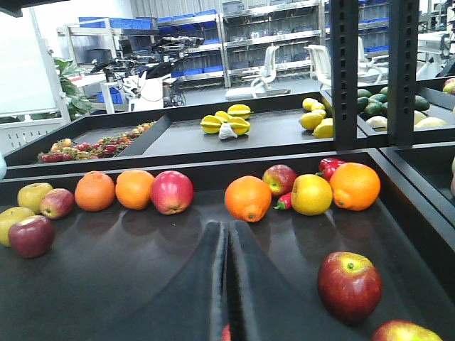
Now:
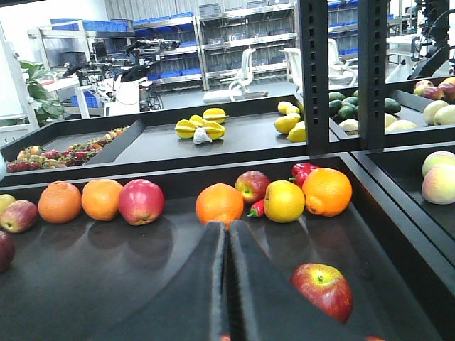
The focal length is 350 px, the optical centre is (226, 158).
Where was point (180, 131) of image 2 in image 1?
[205, 126]
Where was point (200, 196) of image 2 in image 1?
[229, 187]
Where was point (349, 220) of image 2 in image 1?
[376, 215]
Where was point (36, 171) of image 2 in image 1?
[70, 162]
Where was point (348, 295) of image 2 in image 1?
[377, 282]
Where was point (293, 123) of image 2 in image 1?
[318, 120]
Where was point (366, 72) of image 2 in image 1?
[396, 68]
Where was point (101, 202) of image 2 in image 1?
[134, 191]
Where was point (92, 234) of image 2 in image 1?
[126, 221]
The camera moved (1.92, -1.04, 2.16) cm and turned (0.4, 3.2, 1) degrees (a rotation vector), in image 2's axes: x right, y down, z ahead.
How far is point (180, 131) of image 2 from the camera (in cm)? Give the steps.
In image 1: (205, 126)
Lens distortion: small
Without the rotation = (205, 126) rotated by (-0.4, -3.2, -1) degrees = (185, 129)
Shift in x = 185 − 180 = 5 px, too small to triangulate
Depth ≈ 136.1 cm
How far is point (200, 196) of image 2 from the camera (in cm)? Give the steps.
In image 1: (229, 187)
Lens distortion: small
Without the rotation = (229, 187) rotated by (-0.4, -3.2, -1) degrees = (210, 190)
Shift in x = 210 − 200 = 10 px
Pixels from centre = 210 − 226 = -16 px
Depth = (focal length × move right − pixels from centre × move ahead) ÷ shift = (350 × 1.92 − (-16) × 2.16) ÷ 10 = (672 − (-34.56)) ÷ 10 = 706.56 ÷ 10 = 70.7 cm
